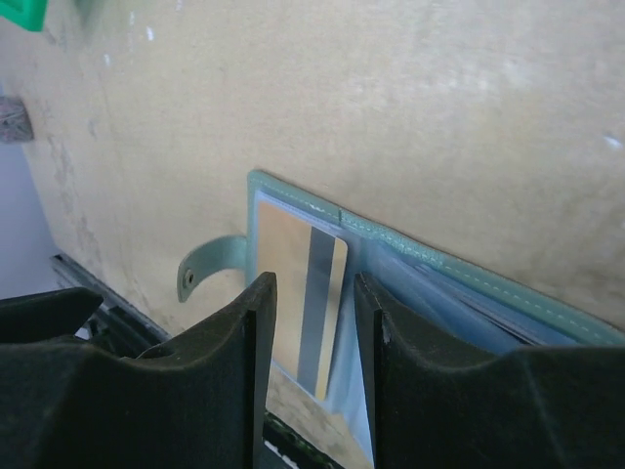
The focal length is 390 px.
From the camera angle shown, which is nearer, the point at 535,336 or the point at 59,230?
the point at 535,336

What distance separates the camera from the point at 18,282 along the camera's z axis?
0.608 metres

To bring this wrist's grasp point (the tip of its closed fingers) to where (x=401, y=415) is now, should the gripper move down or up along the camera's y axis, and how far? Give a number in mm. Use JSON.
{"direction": "down", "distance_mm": 17}

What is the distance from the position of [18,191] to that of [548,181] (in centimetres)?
71.2

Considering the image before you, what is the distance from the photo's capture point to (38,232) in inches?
24.03

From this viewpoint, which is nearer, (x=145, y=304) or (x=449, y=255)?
(x=449, y=255)

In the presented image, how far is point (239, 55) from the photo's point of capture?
16.5 centimetres

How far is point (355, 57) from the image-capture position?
0.410 feet

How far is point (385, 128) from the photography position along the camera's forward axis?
0.126 meters

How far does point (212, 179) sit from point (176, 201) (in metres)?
0.055

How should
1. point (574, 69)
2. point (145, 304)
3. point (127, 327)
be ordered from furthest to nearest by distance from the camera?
1. point (127, 327)
2. point (145, 304)
3. point (574, 69)

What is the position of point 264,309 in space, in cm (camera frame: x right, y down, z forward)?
(-1.6, 2.0, 11.2)

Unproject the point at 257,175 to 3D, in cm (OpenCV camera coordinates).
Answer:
(-2.9, -3.0, 18.0)

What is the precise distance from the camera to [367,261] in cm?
14.5

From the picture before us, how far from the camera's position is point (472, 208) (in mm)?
113

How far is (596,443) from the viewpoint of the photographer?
2.9 cm

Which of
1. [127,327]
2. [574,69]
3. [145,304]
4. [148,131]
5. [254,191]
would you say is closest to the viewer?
[574,69]

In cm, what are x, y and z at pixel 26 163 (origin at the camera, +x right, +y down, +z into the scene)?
(-44.4, -11.5, 57.5)

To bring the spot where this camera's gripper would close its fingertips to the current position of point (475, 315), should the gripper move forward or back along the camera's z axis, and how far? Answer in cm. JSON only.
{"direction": "back", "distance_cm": 3.3}

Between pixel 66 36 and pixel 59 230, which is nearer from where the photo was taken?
pixel 66 36

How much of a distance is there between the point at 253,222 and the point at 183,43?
0.097m

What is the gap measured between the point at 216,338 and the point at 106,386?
46 mm

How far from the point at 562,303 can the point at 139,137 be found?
26.2 centimetres

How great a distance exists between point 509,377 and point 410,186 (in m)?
0.094

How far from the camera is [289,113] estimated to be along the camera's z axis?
15.4 cm

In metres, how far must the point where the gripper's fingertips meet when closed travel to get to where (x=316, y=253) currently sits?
0.016

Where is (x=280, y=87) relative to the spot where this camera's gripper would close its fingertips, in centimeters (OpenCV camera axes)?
(-1.4, -7.7, 0.4)
